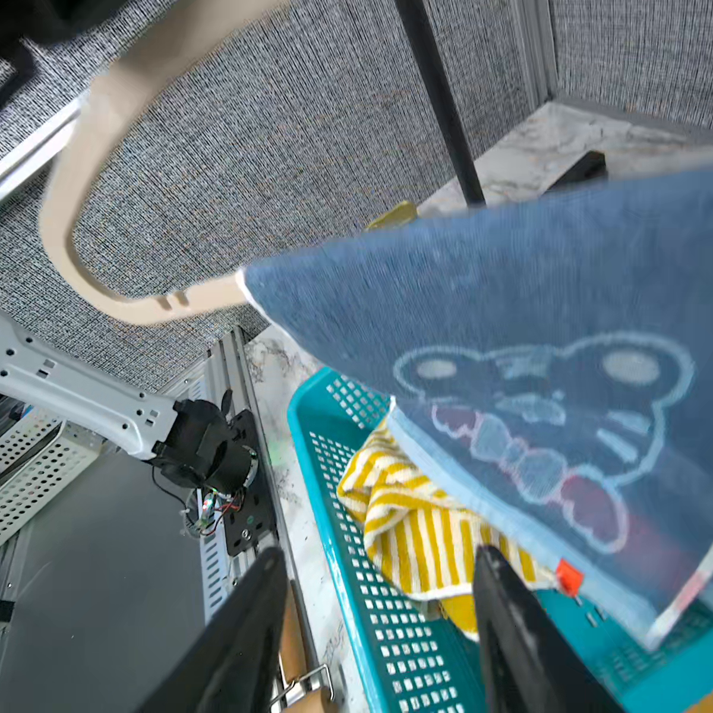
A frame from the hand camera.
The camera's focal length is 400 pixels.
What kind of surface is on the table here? It's a white, marble-patterned tabletop with grey veins.
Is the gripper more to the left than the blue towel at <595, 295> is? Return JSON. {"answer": true}
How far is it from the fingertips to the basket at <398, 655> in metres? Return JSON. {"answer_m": 0.26}
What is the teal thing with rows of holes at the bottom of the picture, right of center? It's a plastic basket.
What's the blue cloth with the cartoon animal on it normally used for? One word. Drying
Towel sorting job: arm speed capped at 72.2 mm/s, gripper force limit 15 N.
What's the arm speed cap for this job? 72.2 mm/s
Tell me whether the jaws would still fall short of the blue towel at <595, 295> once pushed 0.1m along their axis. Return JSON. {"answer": false}
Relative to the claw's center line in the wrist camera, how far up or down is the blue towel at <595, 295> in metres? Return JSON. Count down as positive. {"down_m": -0.04}
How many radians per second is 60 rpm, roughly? 60 rpm is about 6.28 rad/s.
